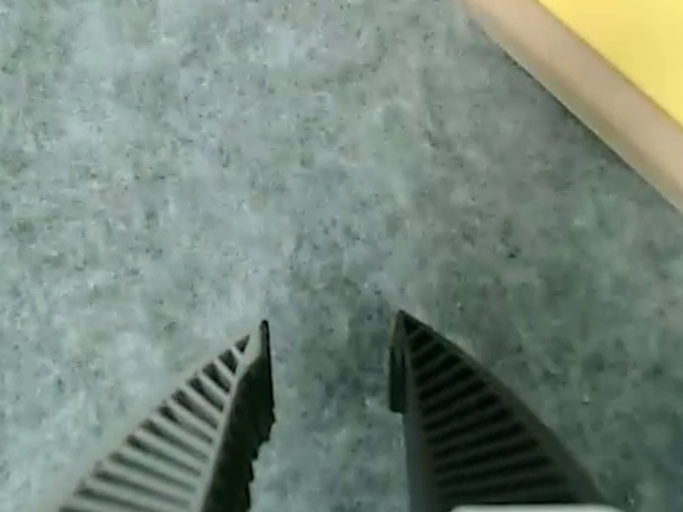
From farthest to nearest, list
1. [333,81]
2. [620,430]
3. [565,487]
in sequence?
[333,81], [620,430], [565,487]

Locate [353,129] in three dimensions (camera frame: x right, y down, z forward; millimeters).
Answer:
(3, -31, 161)

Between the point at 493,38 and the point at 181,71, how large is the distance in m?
0.079

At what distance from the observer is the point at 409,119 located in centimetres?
16.0

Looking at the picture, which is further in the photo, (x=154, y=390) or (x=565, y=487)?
(x=154, y=390)

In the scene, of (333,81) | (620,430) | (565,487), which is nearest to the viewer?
(565,487)

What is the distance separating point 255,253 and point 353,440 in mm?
48

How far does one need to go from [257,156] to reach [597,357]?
9.1cm

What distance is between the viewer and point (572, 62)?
148 mm

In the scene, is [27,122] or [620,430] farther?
[27,122]

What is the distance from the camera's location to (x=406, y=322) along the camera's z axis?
12.8 centimetres

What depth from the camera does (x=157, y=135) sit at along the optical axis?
16.7 cm

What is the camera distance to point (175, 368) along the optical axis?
0.501 feet

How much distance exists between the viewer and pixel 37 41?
17.7cm

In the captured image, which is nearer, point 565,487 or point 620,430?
point 565,487

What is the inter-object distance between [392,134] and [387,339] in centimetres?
5.0

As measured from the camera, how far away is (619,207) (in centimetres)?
14.8

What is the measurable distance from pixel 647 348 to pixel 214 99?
0.117 meters

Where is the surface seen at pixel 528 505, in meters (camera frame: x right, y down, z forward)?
(0.023, 0.030, 0.082)

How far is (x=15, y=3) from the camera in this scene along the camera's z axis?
0.181 meters

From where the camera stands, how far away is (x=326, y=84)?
0.164 m

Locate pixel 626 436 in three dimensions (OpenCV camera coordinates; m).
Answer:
(0.059, 0.037, 0.138)

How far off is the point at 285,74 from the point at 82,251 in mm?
67
